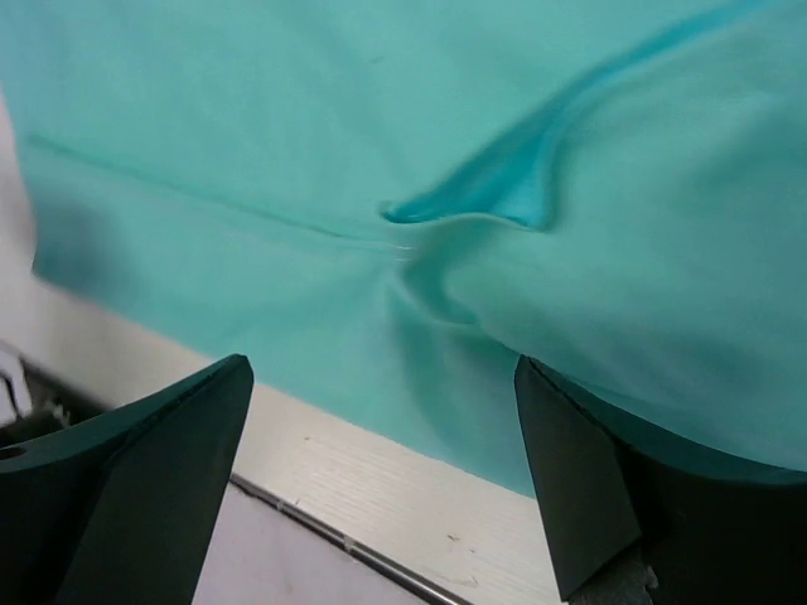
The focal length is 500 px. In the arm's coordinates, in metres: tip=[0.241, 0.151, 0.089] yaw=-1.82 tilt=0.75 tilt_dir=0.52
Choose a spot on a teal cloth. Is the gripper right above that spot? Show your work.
Teal cloth: at (225, 156)
Going straight down, the gripper lands at: (490, 293)
Offset right in the image ≈ -0.159 m
Offset up in the image ≈ 0.049 m
Image right, in the arm's axes = (cos(yaw), sin(yaw)) = (cos(-1.82), sin(-1.82)) = (-0.247, -0.969)
Image up, in the arm's axes = (-sin(yaw), cos(yaw)) = (0.969, -0.247)
Move = offset right * image right + offset up * image up = -0.159 * (-0.247, -0.969) + 0.049 * (0.969, -0.247) = (0.087, 0.142) m
Goal = tip + move = (0.241, 0.151) + (0.087, 0.142) = (0.328, 0.293) m
Distance to move = sqrt(0.087^2 + 0.142^2) = 0.167 m
Lined up (within 0.02 m)? 0.167 >= 0.02, so no
